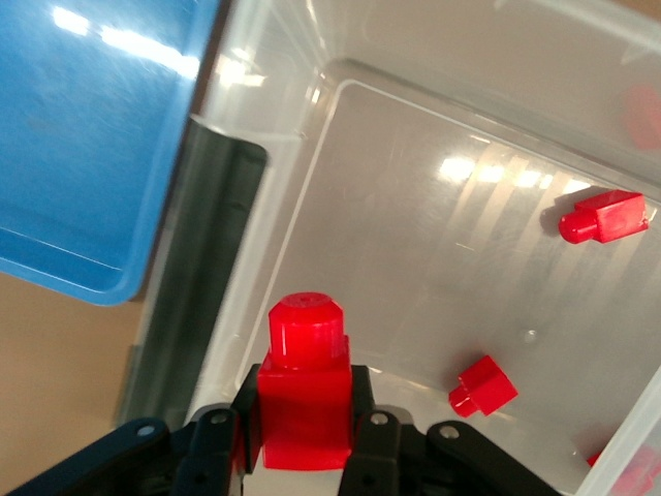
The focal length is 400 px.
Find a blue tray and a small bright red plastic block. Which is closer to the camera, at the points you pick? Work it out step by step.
Blue tray: pixel (97, 74), depth ≈ 31.9 cm
Small bright red plastic block: pixel (304, 379), depth ≈ 13.0 cm
Compare the depths: 13.0 < 31.9
Closer to the camera: small bright red plastic block
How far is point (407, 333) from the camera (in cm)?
37.7
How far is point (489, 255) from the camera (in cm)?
35.6
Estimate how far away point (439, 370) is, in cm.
38.8
